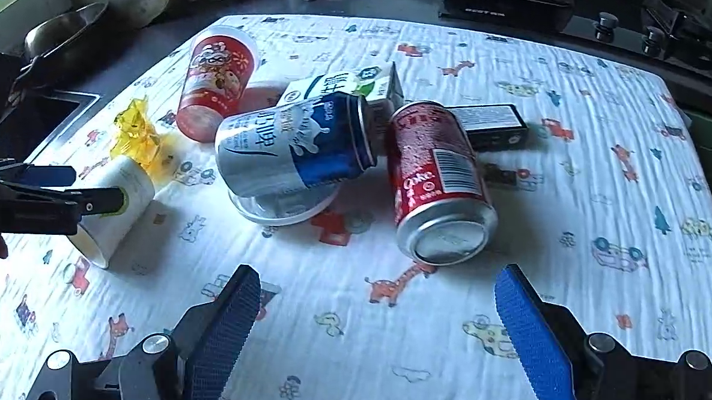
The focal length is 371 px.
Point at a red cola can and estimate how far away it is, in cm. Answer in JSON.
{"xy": [435, 179], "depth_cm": 21.5}
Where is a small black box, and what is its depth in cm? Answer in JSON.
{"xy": [490, 124], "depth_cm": 31.7}
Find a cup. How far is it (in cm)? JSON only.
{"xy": [129, 180], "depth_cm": 26.3}
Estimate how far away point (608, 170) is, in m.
0.298
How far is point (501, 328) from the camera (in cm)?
21.0
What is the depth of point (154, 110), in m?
0.421
